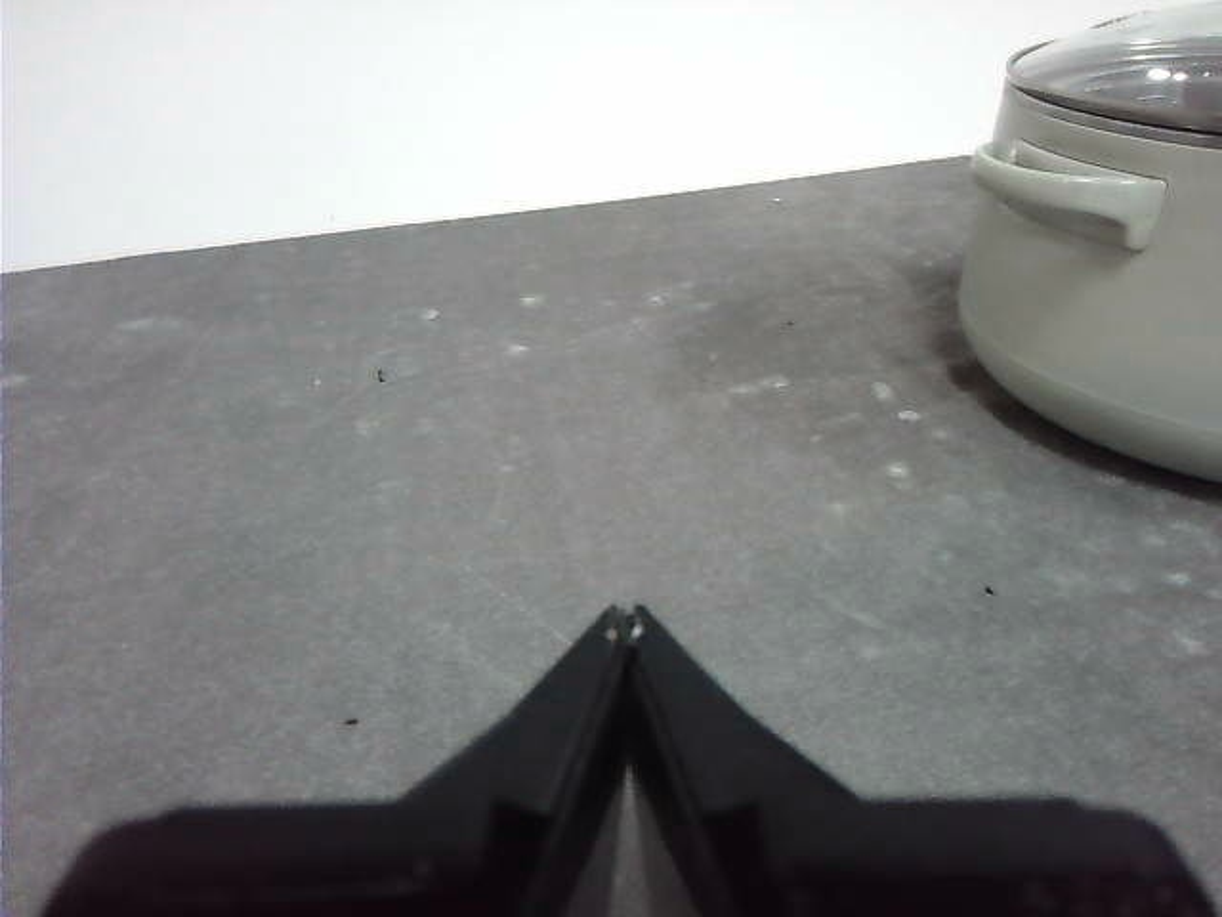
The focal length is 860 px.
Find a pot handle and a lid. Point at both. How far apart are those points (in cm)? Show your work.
Pot handle: at (1066, 186), depth ≈ 29.9 cm
Lid: at (1148, 67), depth ≈ 41.3 cm
Difference across the image ≈ 13.5 cm
Depth difference = 41.3 − 29.9 = 11.4 cm
Total distance = √(difference across the image² + depth difference²) = √(13.5² + 11.4²) = 17.7 cm
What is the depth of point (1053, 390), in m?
0.35
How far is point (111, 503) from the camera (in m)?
0.38
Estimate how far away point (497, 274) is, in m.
0.59
